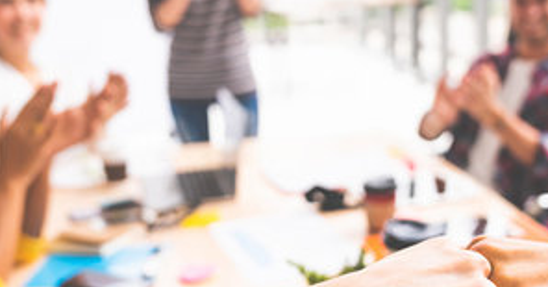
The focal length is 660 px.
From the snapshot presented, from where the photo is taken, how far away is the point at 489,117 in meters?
2.01

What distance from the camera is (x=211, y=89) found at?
2774mm

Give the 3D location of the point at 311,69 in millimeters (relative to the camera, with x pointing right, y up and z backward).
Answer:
(438, 843, -7523)

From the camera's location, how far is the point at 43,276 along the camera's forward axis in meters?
1.44

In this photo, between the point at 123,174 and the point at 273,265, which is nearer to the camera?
the point at 273,265

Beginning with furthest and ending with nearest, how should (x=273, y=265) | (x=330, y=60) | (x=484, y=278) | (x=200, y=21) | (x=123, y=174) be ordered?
(x=330, y=60)
(x=200, y=21)
(x=123, y=174)
(x=273, y=265)
(x=484, y=278)

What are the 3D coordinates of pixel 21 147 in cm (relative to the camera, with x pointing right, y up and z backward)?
(-54, -1, -145)

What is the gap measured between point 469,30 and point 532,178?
4123mm

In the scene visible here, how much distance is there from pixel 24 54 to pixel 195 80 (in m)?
0.69

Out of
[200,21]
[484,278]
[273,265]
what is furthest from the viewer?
[200,21]

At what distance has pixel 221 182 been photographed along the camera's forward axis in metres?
1.91

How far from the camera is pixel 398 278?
2.30ft

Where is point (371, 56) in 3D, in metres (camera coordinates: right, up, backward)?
(1.19, 1.06, -8.03)

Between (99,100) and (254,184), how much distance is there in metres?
0.50

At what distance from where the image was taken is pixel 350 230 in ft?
5.08

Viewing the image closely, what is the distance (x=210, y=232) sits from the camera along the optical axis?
1.60m

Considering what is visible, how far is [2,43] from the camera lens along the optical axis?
2.34 metres

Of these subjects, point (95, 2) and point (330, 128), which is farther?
point (330, 128)

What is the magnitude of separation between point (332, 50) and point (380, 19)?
0.83m

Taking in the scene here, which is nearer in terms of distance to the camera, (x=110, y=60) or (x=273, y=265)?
(x=273, y=265)

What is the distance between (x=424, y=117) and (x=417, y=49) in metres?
4.71

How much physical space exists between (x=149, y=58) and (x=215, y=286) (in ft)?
10.1

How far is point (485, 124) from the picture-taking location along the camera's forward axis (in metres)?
2.07
